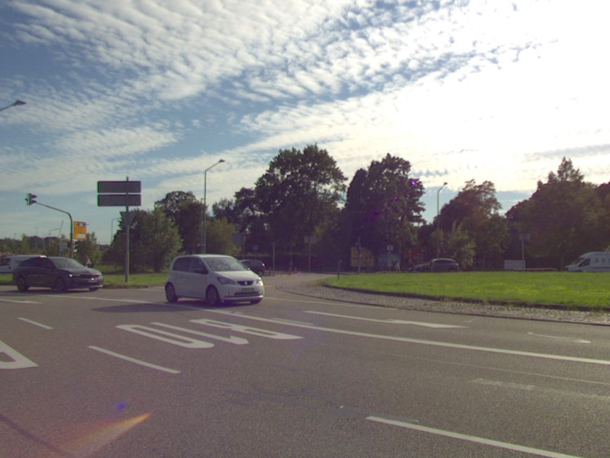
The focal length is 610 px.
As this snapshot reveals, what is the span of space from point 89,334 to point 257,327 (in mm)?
3238

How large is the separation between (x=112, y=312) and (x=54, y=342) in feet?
20.4

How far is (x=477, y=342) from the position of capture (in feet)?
32.7

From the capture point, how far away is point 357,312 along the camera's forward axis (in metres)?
15.5

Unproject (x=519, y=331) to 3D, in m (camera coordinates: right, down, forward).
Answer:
(4.00, 1.87, 11.17)

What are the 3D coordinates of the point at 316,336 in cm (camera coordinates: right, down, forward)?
(21, 187, 1086)

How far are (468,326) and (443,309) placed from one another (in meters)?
3.14

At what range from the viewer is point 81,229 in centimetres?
5286

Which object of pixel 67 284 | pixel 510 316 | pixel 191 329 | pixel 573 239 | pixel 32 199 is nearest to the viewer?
pixel 191 329

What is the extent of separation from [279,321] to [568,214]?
59546 millimetres

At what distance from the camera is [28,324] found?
13.7 meters

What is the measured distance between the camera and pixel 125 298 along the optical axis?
22.9 meters

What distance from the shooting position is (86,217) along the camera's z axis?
175ft

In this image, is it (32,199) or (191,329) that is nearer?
(191,329)

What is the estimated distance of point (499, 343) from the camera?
977 centimetres

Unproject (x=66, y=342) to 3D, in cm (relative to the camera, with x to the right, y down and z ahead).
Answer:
(-412, 192, 1069)

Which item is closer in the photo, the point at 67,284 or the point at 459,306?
the point at 459,306

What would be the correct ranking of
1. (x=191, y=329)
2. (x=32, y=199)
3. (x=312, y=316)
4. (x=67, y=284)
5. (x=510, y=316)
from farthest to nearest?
(x=32, y=199)
(x=67, y=284)
(x=312, y=316)
(x=510, y=316)
(x=191, y=329)

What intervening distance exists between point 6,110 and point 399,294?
28.3 meters

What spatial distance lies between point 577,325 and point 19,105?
112 feet

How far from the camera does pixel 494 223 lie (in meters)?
71.0

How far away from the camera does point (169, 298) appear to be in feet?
63.1
